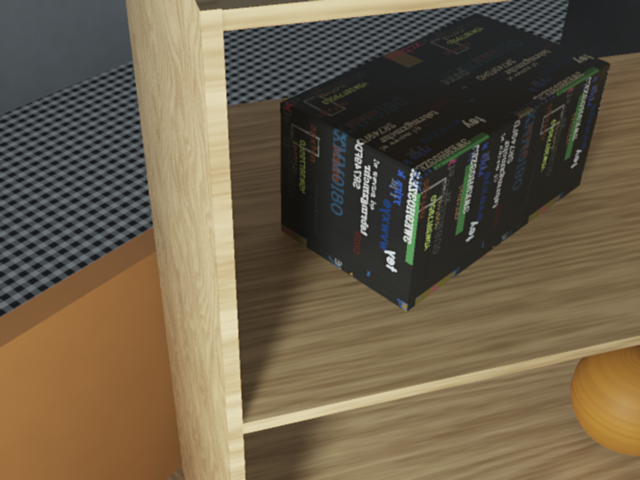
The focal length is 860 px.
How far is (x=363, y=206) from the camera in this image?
1.090 ft

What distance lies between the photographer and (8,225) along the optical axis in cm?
202.0

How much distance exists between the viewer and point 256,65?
8.846 ft

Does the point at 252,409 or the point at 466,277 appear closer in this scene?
the point at 252,409

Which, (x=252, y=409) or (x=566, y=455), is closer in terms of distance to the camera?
(x=252, y=409)

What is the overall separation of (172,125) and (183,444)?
13.09 inches

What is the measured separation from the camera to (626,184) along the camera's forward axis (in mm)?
418

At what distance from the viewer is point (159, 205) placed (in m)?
0.429

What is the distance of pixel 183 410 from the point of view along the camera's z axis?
518 mm

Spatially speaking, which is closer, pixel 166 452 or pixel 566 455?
pixel 566 455

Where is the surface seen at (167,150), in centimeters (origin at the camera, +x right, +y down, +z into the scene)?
(-6.0, -3.5, 33.9)

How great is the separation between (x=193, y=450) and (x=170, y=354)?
82 mm

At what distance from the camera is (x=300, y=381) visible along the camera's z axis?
0.312 metres

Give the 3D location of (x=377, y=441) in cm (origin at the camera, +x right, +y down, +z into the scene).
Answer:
(3.2, 11.3, 47.9)

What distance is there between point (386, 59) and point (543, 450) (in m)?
0.241

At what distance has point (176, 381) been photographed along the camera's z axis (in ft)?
1.766

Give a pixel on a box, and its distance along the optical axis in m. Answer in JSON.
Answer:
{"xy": [436, 152], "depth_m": 0.314}

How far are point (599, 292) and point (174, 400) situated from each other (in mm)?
339
